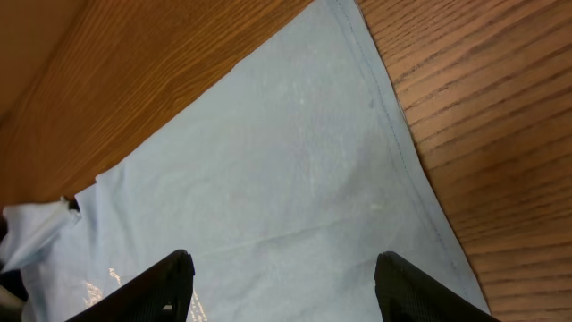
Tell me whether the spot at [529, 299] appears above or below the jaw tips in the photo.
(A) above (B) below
(B)
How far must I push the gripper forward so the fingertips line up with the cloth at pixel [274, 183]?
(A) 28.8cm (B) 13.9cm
(B)
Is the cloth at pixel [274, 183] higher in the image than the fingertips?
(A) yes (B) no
(A)
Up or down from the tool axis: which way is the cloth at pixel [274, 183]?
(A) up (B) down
(B)
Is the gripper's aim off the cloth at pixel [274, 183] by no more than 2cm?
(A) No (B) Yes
(A)
